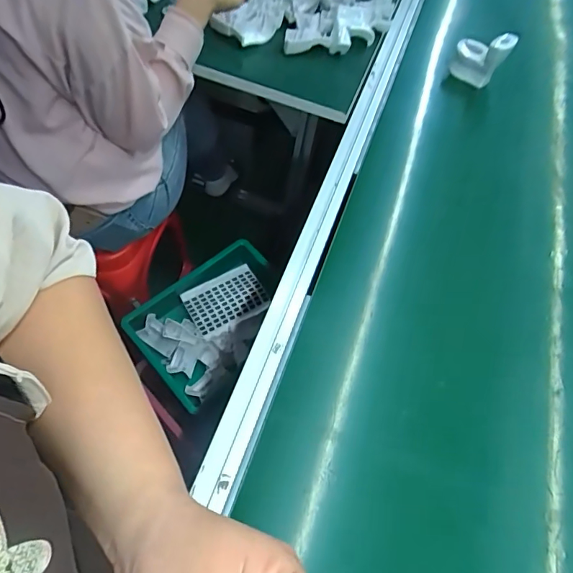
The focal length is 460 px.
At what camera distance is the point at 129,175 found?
0.82 m

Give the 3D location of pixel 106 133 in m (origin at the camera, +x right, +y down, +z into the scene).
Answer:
(-0.287, -0.244, 0.741)

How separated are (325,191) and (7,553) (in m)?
0.63

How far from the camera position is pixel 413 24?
1032 millimetres

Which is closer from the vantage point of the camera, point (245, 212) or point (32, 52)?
point (32, 52)

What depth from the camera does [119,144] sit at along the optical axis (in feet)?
2.52

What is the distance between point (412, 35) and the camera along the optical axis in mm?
1004

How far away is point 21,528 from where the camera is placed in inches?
7.91

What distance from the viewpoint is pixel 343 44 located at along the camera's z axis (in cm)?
88.9

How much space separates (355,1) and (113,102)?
0.60 meters

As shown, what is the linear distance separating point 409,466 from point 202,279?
2.233ft

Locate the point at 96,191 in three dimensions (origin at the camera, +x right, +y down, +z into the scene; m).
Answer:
(-0.327, -0.163, 0.801)

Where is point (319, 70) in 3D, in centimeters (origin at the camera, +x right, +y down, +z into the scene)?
(6.4, -41.9, 90.3)

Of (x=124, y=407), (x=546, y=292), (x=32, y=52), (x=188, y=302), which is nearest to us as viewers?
(x=124, y=407)

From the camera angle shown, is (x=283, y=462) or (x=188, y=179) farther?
(x=188, y=179)

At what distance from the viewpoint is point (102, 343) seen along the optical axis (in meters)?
0.31

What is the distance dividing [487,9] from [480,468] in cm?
93.7

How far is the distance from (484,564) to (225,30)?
93.8 cm

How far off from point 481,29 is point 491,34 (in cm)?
6.2

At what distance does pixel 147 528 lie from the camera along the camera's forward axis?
225 millimetres

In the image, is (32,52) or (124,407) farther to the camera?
(32,52)

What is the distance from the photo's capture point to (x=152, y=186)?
87.7 cm

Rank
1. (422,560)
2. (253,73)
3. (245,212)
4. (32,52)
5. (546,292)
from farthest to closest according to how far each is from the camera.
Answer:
(245,212) > (253,73) > (546,292) > (32,52) > (422,560)
